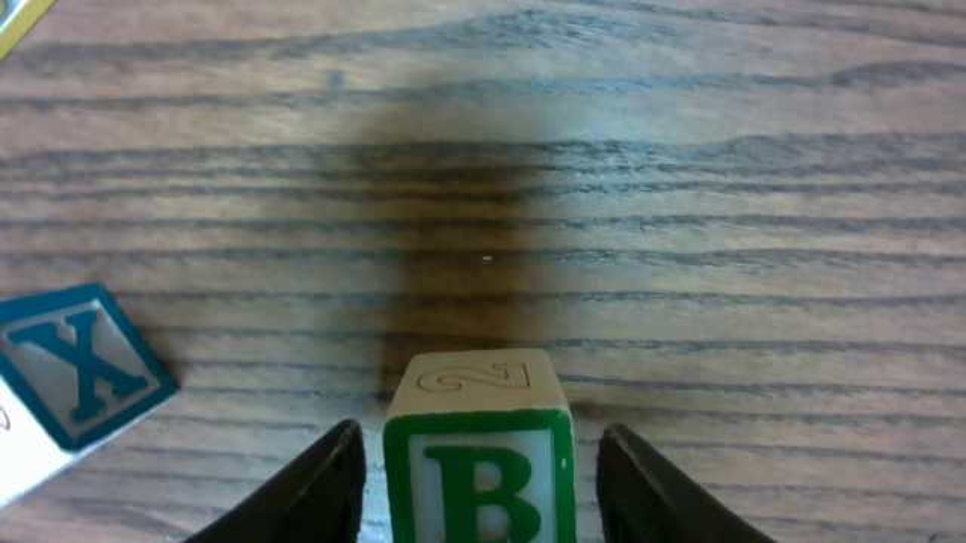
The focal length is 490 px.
Tell me the horizontal and vertical moves to align the end effector with the block near column 477, row 436. Use metres.
0.000 right, 0.017 up

